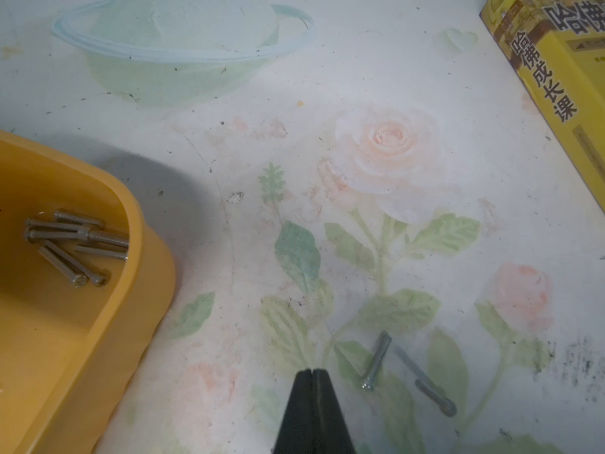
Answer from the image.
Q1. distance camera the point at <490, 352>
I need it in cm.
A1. 16

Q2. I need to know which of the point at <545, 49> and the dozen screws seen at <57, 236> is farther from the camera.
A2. point at <545, 49>

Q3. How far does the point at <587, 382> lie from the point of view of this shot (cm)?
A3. 16

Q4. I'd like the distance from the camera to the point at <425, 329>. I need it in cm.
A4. 17

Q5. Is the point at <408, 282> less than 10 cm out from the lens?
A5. no

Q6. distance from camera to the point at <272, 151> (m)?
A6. 0.23

